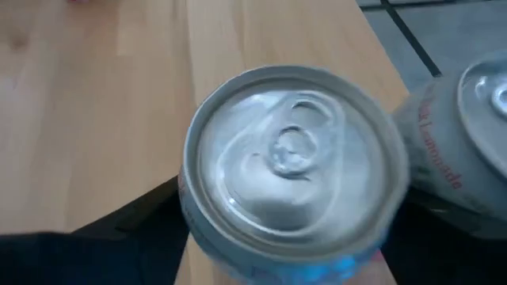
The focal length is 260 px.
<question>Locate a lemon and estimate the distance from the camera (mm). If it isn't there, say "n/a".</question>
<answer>n/a</answer>
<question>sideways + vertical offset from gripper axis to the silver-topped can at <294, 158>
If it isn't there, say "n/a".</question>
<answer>Move 2 millimeters to the right and 23 millimeters up to align with the silver-topped can at <294, 158>.</answer>
